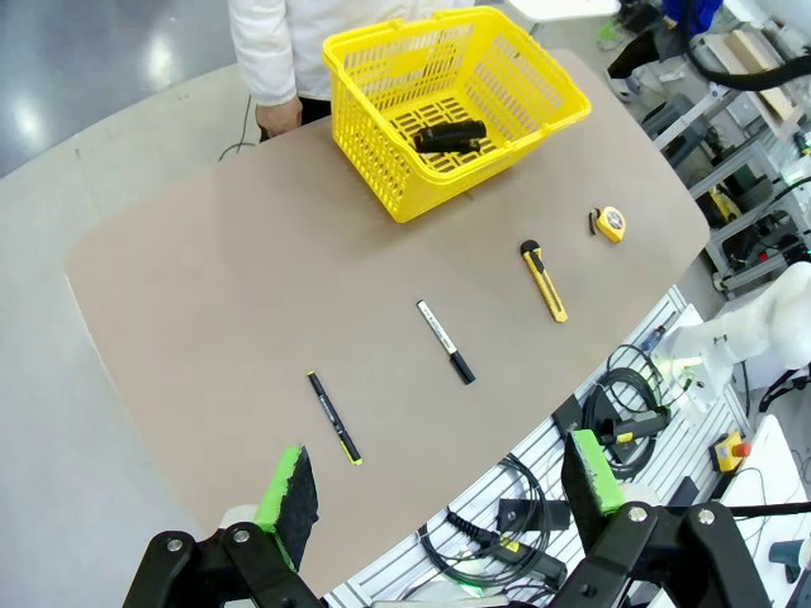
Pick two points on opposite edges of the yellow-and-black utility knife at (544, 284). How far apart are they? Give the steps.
True size ≈ 14.3 cm
Edges: (526, 240), (559, 321)
Apparent size = √((559 − 526)² + (321 − 240)²) = 87 px
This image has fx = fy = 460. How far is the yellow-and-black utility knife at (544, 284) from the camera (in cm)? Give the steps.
Depth = focal length × true size ÷ apparent size = 460 × 14.3 ÷ 87 = 75.6 cm
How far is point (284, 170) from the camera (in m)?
0.659
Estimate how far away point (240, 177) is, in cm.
63.6
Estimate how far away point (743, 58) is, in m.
1.577
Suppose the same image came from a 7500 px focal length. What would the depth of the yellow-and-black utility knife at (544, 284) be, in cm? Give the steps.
Depth = focal length × true size ÷ apparent size = 7500 × 14.3 ÷ 87 = 1232.8 cm
